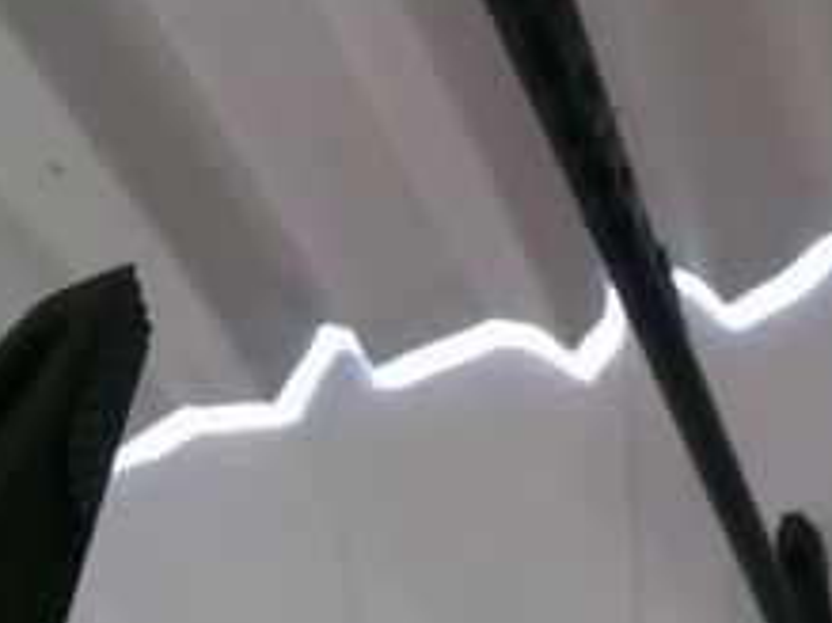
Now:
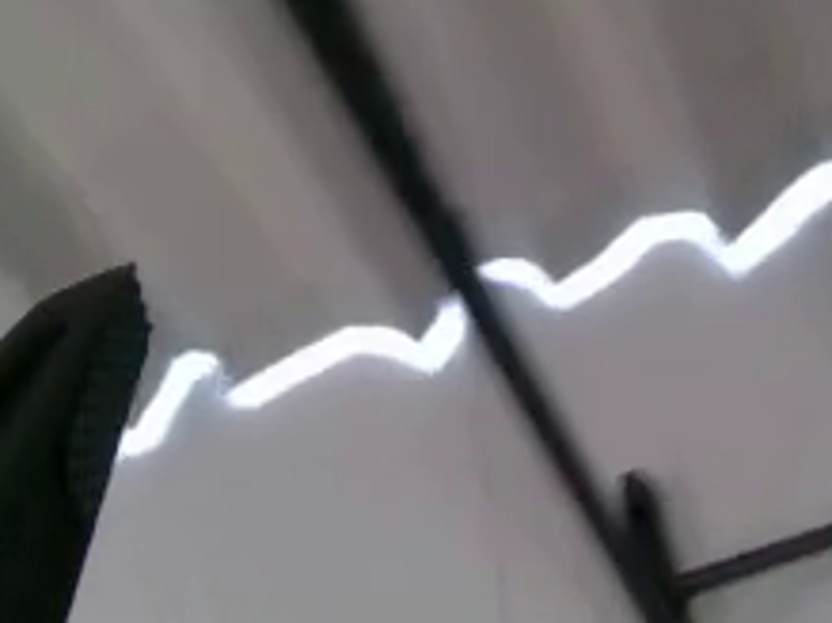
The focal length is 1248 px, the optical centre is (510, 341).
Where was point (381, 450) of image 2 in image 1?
[526, 453]
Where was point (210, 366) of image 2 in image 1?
[351, 343]
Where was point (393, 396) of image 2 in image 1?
[544, 398]
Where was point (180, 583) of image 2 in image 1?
[307, 567]
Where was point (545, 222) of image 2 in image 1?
[725, 230]
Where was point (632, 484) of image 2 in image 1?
[794, 527]
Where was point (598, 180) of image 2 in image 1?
[789, 189]
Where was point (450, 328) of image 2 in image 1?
[610, 333]
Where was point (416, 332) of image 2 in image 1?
[569, 334]
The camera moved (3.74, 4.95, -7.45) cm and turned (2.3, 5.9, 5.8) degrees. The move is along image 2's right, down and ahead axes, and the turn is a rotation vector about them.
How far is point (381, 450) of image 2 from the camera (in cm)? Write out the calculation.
In image 1: (526, 453)
Lens distortion: small
Corrected for the turn = (526, 453) rotated by (-2.3, -5.9, -5.8) degrees = (411, 508)
Disparity in y = 508 - 450 = 58 px
Pixels from centre = 508 - 341 = 167 px
Depth = (focal length * move down - pixels from centre * move ahead) / disparity = (1248 * 4.95 - 167 * (-7.45)) / 58 = (6177.6 - (-1244.15)) / 58 = 7421.75 / 58 = 128.0 cm
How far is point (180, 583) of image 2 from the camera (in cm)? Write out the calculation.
In image 1: (307, 567)
Lens distortion: small
Corrected for the turn = (307, 567) rotated by (-2.3, -5.9, -5.8) degrees = (198, 651)
Disparity in y = 651 - 583 = 68 px
Pixels from centre = 651 - 341 = 310 px
Depth = (focal length * move down - pixels from centre * move ahead) / disparity = (1248 * 4.95 - 310 * (-7.45)) / 68 = (6177.6 - (-2309.5)) / 68 = 8487.1 / 68 = 124.8 cm
